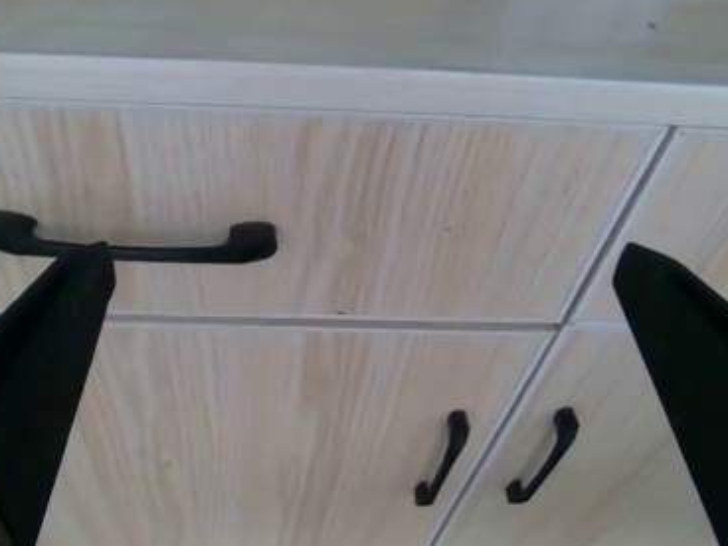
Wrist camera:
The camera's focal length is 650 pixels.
(1) Between point <442, 84> and point <483, 339>, which is nearer the lens?
Solution: Point <442, 84>.
(2) Report the depth value at the black drawer handle located at <165, 254>. No need to be exact.
Solution: 288 millimeters.
(3) distance from camera to point <501, 137>? No need to be exact.
Solution: 284 millimeters.
(4) Distance from camera: which is greater, point <442, 135> or point <161, 380>?
Solution: Point <161, 380>.
